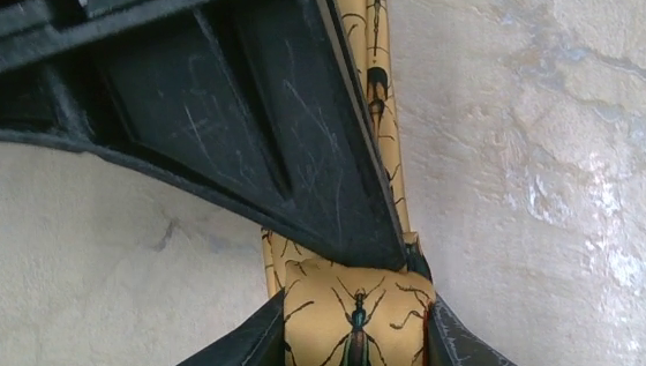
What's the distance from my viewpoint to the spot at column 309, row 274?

Around 0.13 metres

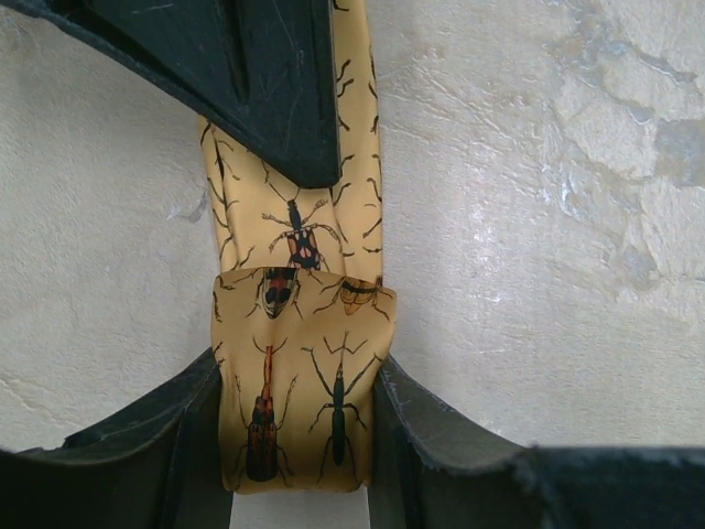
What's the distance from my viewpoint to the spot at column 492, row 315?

Around 0.16 metres

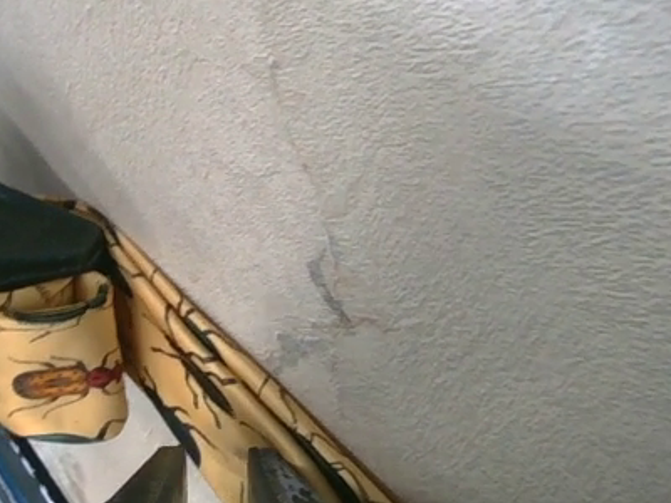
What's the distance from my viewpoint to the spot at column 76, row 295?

Around 0.16 metres

